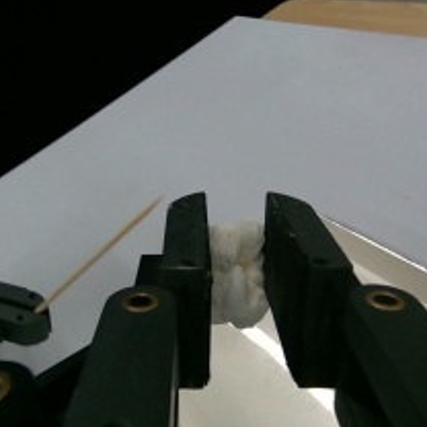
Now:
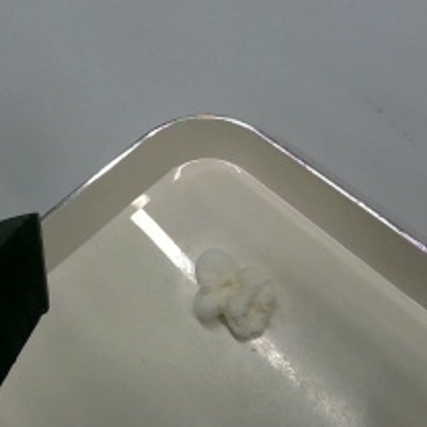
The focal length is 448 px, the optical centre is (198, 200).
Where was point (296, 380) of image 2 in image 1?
hidden
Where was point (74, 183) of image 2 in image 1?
hidden
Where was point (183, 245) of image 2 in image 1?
hidden
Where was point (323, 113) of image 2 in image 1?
[366, 198]
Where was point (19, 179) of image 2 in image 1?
hidden
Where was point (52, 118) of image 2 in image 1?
hidden
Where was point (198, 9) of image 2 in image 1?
[283, 145]
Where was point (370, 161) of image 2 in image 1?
[397, 223]
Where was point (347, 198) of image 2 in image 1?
[373, 239]
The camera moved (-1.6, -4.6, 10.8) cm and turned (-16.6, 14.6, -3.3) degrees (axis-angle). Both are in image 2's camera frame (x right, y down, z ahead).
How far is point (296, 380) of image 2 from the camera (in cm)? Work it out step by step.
Match in image 1: hidden, so can't triangulate
Estimated depth ≈ 13.0 cm
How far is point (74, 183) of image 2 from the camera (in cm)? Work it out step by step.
Match in image 1: hidden, so can't triangulate
Estimated depth ≈ 18.2 cm
